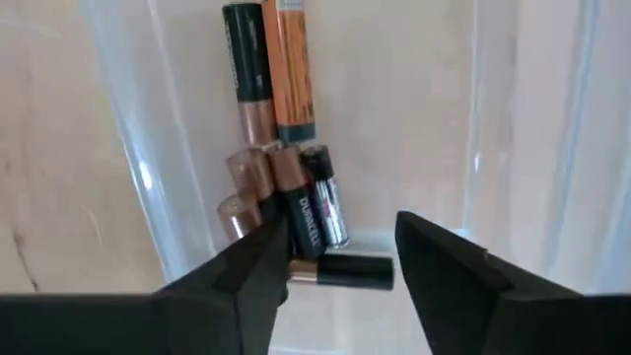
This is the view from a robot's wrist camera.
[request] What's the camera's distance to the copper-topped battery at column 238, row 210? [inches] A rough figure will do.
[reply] The z-distance from the camera to the copper-topped battery at column 238, row 210 is 5 inches.
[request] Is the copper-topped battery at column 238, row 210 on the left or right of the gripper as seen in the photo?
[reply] Compared with the jaws, the copper-topped battery at column 238, row 210 is off to the left.
